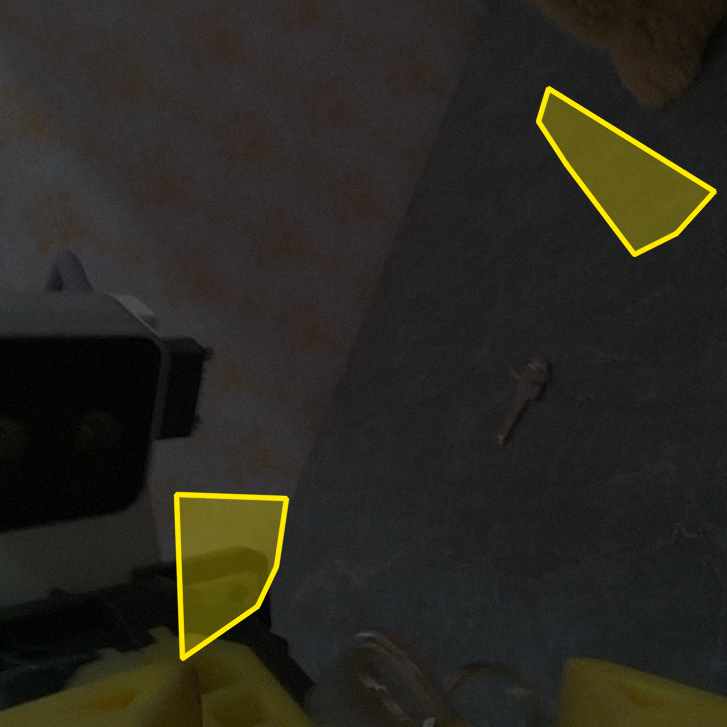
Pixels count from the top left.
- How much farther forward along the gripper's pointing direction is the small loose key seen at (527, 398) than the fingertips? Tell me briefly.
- Roughly 11.9 inches.
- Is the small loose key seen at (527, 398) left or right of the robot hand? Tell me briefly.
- From what I can see, right.
